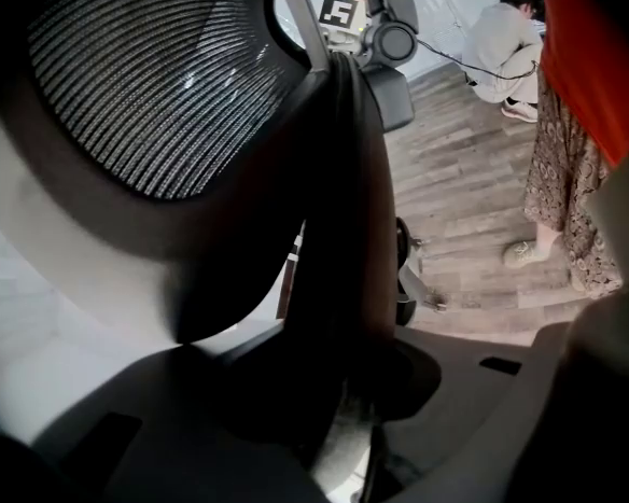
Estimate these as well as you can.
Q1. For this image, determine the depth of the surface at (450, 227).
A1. 74.7 cm

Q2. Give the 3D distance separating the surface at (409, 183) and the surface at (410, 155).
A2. 27.7 cm

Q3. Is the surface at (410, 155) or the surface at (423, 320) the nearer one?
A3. the surface at (423, 320)

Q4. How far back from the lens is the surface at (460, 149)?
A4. 73.5 cm

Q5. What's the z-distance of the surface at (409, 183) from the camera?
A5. 100.2 cm

